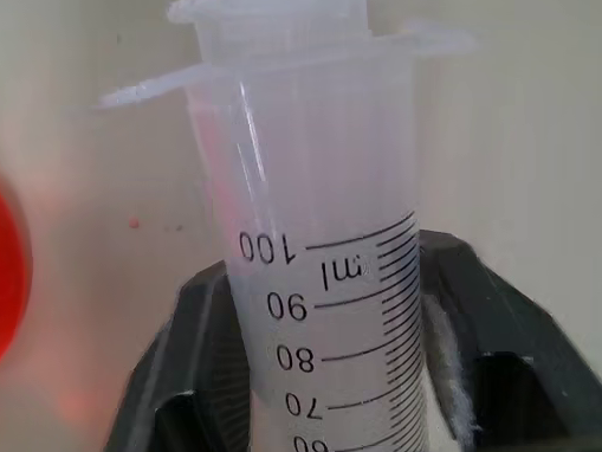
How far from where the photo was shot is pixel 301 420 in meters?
0.082

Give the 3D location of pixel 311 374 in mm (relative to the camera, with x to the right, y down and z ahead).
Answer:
(2, 25, 79)

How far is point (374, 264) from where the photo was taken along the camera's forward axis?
7.4 centimetres

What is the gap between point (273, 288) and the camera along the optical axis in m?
0.075

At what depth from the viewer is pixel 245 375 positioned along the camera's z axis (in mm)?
77

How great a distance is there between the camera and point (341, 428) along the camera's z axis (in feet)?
0.270

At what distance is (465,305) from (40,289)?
110 mm

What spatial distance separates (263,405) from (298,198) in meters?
0.039

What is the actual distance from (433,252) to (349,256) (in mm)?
16

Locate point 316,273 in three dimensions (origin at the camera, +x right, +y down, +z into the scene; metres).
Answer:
(0.002, 0.007, 0.073)

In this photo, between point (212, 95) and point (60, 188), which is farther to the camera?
point (60, 188)

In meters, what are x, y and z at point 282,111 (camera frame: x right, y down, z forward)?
(-0.003, -0.017, 0.069)

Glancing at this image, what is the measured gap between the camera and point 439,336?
0.245 ft

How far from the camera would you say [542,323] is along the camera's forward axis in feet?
0.215

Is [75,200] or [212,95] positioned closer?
[212,95]

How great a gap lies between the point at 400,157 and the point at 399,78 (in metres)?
0.012

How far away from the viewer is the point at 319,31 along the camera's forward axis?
0.225ft

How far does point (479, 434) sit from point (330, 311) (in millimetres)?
27

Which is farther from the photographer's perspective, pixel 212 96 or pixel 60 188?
pixel 60 188

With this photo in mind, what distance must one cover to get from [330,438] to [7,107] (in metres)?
0.114

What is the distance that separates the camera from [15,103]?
11.9cm
